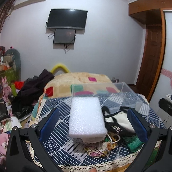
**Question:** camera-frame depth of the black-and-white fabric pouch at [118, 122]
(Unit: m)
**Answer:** 0.196 m

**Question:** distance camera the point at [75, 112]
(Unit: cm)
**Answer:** 18.7 cm

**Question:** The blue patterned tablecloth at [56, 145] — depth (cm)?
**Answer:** 18.5 cm

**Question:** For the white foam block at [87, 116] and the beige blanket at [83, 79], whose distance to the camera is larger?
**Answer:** The beige blanket

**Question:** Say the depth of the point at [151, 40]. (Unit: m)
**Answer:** 1.386 m

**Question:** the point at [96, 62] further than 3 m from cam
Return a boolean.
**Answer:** False

